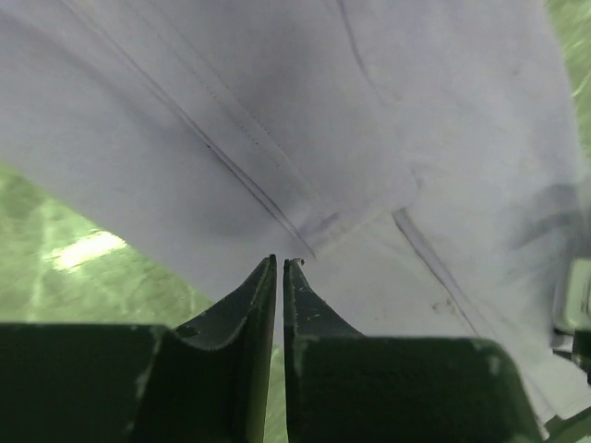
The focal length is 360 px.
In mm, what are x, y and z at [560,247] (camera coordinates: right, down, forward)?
(199, 18, 267)

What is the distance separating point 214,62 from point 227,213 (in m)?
0.070

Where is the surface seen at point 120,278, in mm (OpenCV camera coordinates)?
(-86, 27, 179)

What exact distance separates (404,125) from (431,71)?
2.9cm

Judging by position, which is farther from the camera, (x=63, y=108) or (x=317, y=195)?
(x=317, y=195)

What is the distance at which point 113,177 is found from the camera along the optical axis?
158 millimetres

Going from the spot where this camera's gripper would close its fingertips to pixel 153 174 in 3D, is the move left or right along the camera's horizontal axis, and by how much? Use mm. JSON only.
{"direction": "left", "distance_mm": 58}

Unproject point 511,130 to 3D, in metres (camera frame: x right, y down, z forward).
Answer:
(0.129, -0.055, 0.213)

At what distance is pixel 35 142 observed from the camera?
0.143 m

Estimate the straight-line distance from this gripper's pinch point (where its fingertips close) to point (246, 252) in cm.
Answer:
5.0

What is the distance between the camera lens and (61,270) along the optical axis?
16.8cm

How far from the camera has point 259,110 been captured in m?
0.166

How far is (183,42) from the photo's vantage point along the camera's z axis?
0.145 metres

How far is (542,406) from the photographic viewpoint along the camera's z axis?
14.80 inches

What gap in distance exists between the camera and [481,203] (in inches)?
9.00

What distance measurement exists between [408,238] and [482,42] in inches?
4.44

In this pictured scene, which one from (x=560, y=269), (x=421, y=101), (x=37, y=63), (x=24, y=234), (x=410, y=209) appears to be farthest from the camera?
(x=560, y=269)

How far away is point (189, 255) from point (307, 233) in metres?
0.064

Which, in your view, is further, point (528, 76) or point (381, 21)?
point (528, 76)

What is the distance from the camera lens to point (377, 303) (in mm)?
239

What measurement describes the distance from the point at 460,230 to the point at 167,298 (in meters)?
0.183

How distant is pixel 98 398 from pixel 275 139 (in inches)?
6.05

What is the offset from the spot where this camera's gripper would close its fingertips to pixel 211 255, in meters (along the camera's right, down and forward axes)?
(-0.038, -0.001, 0.040)

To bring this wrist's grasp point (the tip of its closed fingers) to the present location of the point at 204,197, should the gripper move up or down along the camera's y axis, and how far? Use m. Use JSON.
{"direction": "up", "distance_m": 0.030}

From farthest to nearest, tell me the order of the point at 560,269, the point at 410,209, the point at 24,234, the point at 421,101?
the point at 560,269 > the point at 410,209 > the point at 421,101 > the point at 24,234

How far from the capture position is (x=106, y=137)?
151 mm

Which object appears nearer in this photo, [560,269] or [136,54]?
[136,54]
